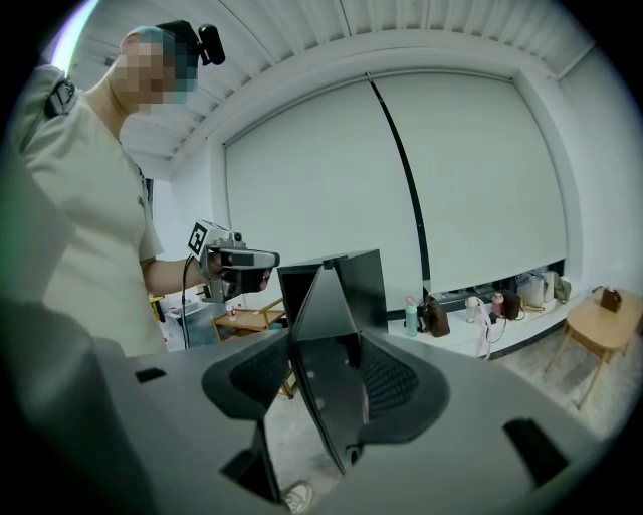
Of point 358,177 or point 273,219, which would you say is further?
point 273,219

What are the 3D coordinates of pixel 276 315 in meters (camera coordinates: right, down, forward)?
(-0.377, 0.457, 1.116)

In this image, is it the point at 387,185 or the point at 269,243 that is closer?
the point at 387,185

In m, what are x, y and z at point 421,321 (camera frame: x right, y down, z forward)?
(0.730, 0.486, 0.983)

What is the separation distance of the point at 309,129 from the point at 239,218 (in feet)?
3.70

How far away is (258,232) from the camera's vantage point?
4.621ft

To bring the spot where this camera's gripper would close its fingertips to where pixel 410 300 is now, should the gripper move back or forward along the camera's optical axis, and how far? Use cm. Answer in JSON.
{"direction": "forward", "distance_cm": 82.1}

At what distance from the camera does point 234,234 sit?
291 millimetres

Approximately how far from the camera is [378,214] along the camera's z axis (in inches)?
42.30

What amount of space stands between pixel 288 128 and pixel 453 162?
57.51 inches

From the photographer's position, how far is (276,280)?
4.586 feet

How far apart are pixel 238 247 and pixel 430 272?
1188 mm

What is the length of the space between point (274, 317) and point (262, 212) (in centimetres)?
95.6

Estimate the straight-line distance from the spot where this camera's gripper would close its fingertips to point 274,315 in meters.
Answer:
1.16

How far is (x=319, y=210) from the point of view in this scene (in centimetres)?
120.0

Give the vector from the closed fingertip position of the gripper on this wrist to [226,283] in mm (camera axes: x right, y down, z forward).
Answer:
(-178, -4, 147)

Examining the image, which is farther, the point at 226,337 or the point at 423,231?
the point at 226,337

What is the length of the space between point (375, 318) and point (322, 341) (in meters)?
0.65

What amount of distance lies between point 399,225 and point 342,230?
43.5 cm

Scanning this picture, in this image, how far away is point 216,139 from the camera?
1.32 metres

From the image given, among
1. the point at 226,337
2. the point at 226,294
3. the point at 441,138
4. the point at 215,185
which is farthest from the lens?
the point at 215,185

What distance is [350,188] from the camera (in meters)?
1.11

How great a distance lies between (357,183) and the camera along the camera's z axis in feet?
3.57

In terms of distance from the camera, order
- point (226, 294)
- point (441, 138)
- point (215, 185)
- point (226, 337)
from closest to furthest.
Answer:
point (226, 294) < point (441, 138) < point (226, 337) < point (215, 185)

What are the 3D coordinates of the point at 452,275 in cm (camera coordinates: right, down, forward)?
(95.1, 13.4, 92.9)

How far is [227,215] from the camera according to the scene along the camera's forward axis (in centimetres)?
148.4

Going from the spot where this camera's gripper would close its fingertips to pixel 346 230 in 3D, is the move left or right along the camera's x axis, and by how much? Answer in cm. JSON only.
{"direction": "right", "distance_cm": 17.2}
